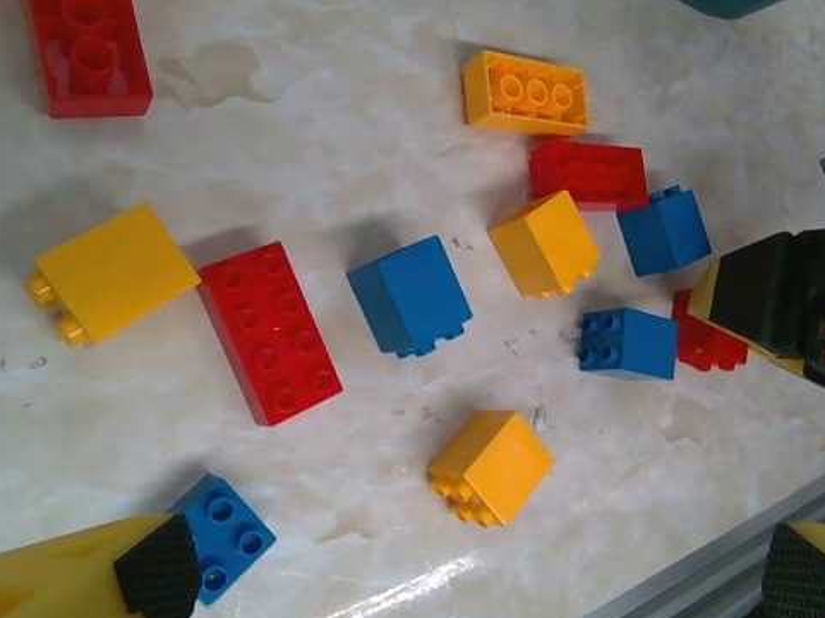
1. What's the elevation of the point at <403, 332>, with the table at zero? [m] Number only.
0.027
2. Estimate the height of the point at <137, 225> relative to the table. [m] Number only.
0.032
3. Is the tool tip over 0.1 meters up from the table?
yes
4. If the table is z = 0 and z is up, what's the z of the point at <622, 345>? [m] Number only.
0.031
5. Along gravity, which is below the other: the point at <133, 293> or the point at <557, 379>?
point at <557, 379>
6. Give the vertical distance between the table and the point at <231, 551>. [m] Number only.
0.020
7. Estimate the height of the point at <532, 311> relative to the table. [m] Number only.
0.000
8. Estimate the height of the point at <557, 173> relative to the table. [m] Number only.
0.020
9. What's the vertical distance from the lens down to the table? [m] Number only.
0.270
